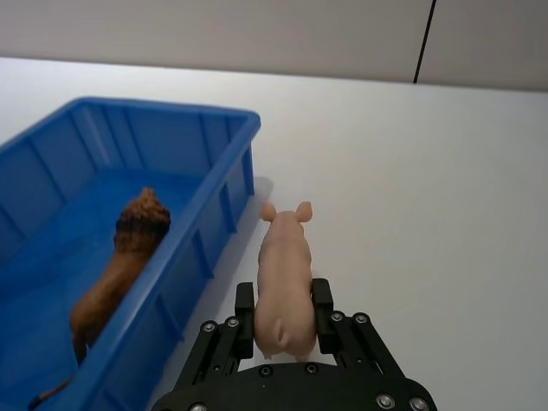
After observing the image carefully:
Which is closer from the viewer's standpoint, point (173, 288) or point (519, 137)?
point (173, 288)

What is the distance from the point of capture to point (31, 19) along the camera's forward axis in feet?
1.83

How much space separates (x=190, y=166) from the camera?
32.4 cm

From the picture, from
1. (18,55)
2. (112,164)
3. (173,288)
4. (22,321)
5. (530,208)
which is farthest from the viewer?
(18,55)

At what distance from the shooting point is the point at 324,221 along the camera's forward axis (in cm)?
28.5

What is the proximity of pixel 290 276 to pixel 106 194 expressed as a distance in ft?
0.74

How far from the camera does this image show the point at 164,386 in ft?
0.62

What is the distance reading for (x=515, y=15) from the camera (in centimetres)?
40.6

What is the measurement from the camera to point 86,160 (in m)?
0.32

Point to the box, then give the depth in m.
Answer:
[171, 109], 0.290 m

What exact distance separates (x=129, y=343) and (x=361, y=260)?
0.17 m

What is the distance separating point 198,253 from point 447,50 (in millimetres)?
433

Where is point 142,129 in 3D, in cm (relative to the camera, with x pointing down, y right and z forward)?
(-6.9, -12.0, 30.9)

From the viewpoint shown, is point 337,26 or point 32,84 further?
point 32,84

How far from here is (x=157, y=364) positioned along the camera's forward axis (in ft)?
0.61

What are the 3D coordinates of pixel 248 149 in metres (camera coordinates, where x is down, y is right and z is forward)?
(-0.044, -0.020, 0.269)

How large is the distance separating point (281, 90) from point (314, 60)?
7.8 centimetres

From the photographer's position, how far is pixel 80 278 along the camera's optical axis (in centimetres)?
24.6
